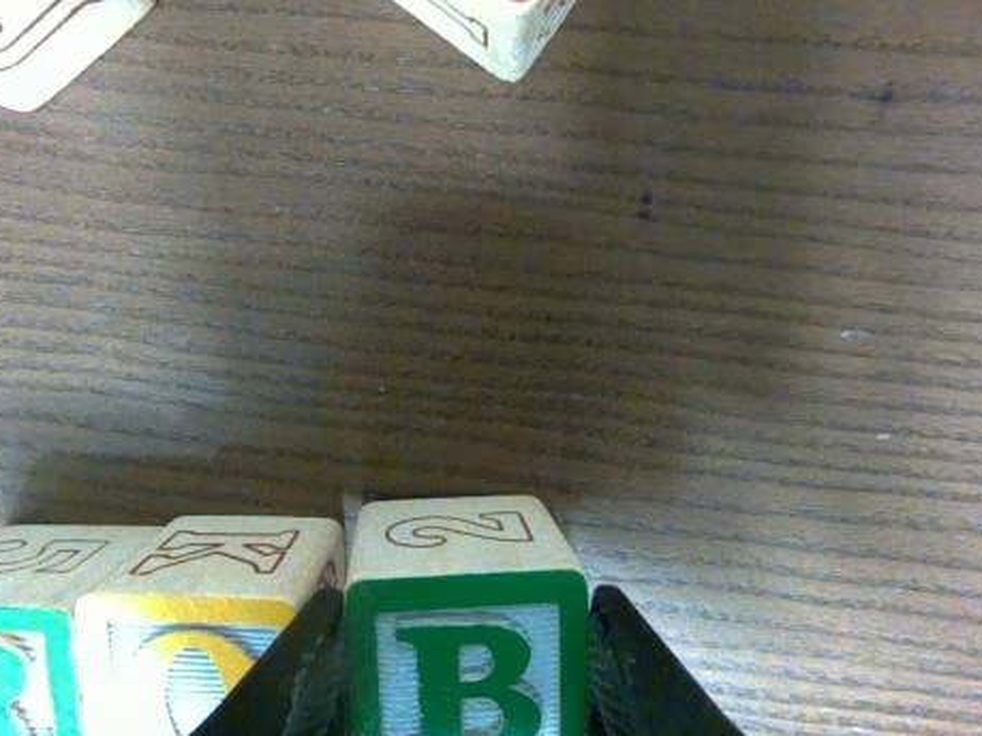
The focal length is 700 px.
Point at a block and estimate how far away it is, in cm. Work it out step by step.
Pixel: (469, 598)
Edges: (347, 632), (585, 632)
Size in pixels = 585 − 347 = 238 px
Actual size ≈ 2.7 cm
Distance from the camera = focal length × actual size / size in pixels = 700 × 2.7 / 238 = 7.9 cm
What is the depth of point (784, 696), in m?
0.118
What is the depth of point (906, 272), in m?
0.106
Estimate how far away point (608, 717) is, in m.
0.071
